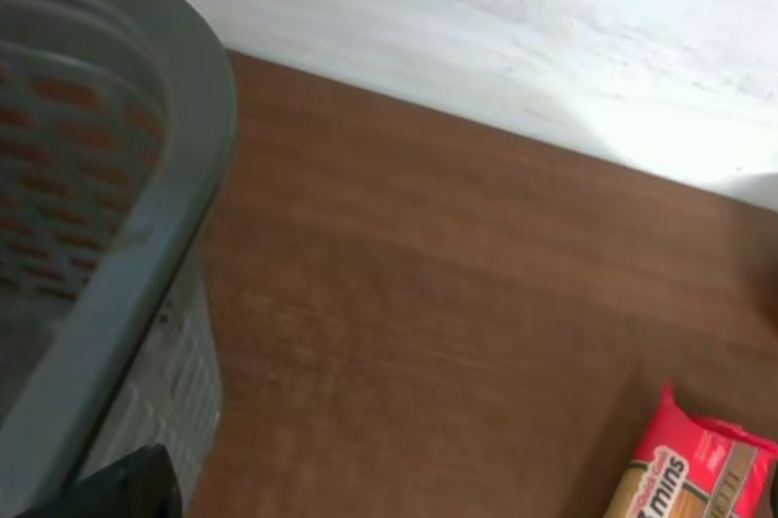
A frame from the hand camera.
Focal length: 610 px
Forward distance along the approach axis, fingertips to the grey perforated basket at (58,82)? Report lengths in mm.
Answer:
165 millimeters
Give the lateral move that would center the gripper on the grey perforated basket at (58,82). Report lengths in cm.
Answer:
16.2 centimeters to the left
